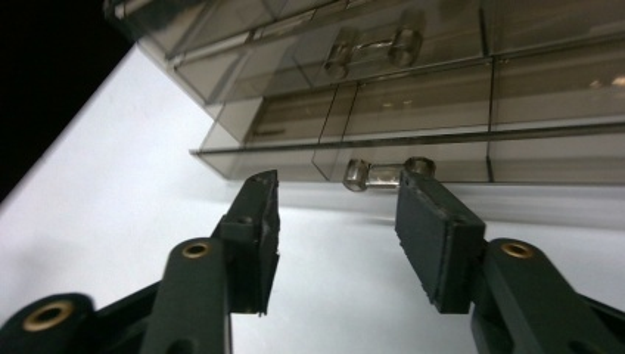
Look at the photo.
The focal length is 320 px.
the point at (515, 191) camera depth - 12 cm.
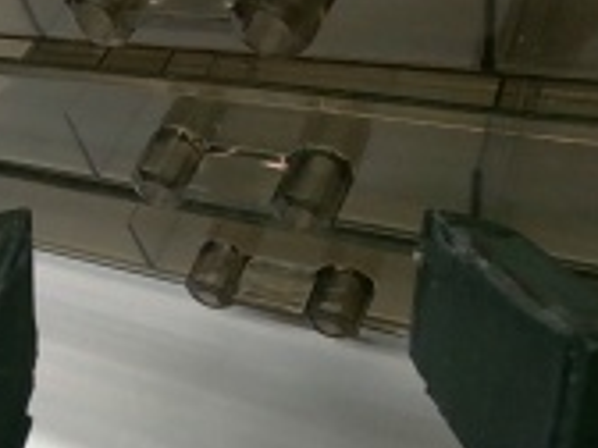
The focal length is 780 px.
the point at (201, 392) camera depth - 16 cm.
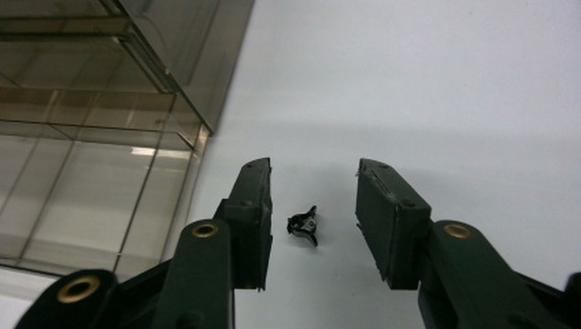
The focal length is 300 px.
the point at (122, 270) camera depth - 13 cm.
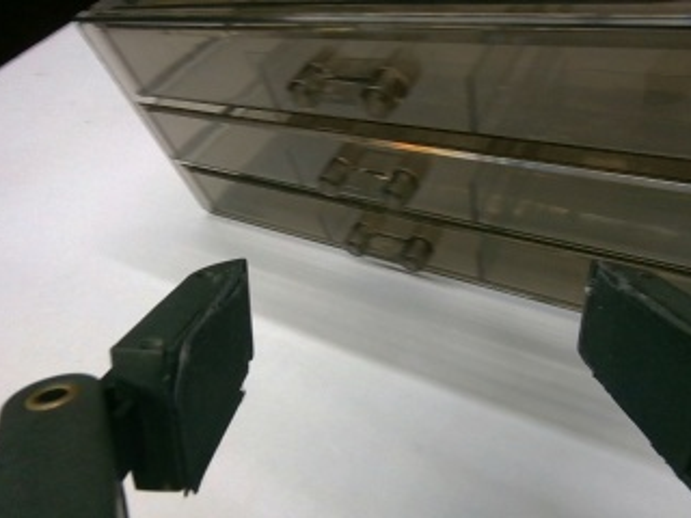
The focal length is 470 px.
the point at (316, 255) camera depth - 22 cm.
